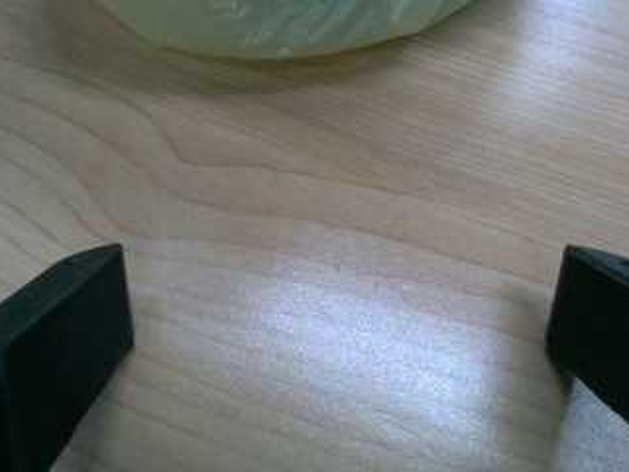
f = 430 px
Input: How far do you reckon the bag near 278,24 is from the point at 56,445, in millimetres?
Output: 110 millimetres.
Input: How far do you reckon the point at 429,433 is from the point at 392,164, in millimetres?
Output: 67 millimetres.
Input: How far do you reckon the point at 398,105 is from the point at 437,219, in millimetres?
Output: 39 millimetres.
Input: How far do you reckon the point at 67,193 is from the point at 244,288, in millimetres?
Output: 56 millimetres.
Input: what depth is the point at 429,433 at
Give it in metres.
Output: 0.089 metres.
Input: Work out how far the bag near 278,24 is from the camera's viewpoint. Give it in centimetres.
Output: 11.9 centimetres.
